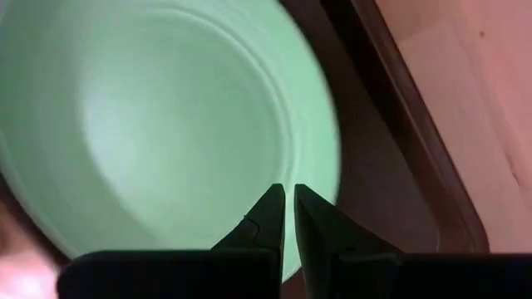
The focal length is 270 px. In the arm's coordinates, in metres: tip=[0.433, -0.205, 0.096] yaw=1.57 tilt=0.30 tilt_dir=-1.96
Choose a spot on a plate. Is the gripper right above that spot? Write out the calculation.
Plate: at (167, 109)
Going straight down, the gripper lands at: (314, 154)
Gap right in the picture ~ -0.109 m
Gap up in the picture ~ 0.028 m
Picture right, in the arm's axes = (cos(yaw), sin(yaw)) = (cos(1.57), sin(1.57)) = (0.001, 1.000)
Picture up, in the arm's axes = (-sin(yaw), cos(yaw)) = (-1.000, 0.001)
Move = gap right * picture right + gap up * picture up = -0.109 * (0.001, 1.000) + 0.028 * (-1.000, 0.001) = (-0.028, -0.109) m
Target = tip + move = (0.433, -0.205) + (-0.028, -0.109) = (0.405, -0.314) m
Length of the move = sqrt((-0.028)**2 + (-0.109)**2) = 0.113 m
Lined up (within 0.02 m)? 0.113 >= 0.02, so no
